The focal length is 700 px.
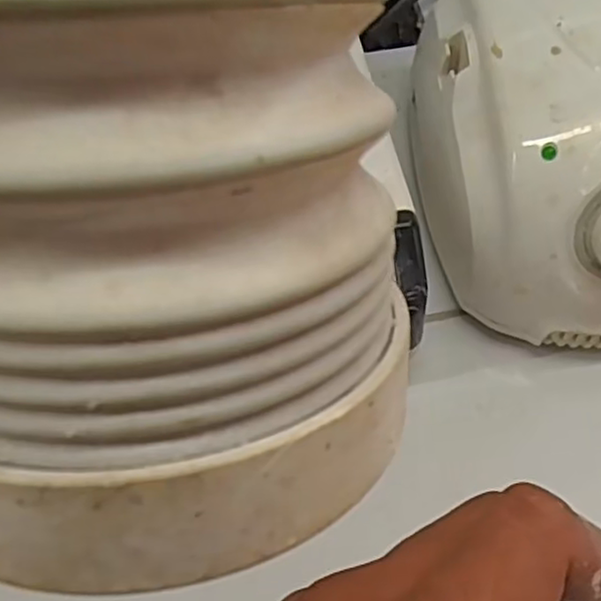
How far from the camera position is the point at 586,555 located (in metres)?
0.150

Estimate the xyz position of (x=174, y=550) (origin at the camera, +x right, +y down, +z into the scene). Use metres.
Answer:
(-0.012, 0.024, 0.067)

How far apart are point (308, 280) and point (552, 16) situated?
0.203 meters

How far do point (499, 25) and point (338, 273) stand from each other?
19.7 cm

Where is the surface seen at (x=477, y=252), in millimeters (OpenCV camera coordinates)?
(61, -16, 237)

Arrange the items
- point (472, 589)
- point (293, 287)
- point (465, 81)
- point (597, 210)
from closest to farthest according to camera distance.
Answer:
point (293, 287) < point (472, 589) < point (597, 210) < point (465, 81)

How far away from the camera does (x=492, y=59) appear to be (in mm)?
228

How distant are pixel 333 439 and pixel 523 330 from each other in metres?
0.189

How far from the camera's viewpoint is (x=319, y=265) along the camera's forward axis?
65mm

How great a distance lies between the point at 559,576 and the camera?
0.480ft

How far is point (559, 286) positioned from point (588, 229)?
0.021 metres

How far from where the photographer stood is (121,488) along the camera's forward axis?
62mm

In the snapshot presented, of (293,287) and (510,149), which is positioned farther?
(510,149)

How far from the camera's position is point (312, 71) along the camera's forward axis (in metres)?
0.063

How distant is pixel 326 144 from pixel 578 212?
174mm

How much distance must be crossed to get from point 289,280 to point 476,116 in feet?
0.623

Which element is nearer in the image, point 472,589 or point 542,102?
point 472,589

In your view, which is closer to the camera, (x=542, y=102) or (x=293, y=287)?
(x=293, y=287)

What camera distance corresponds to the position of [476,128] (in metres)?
0.232

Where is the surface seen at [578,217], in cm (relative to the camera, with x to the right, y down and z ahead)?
(8.7, -2.6, 21.5)

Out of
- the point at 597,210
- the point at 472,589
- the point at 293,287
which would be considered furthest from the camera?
the point at 597,210

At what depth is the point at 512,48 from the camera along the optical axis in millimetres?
225

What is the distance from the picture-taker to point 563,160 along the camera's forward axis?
0.699 feet
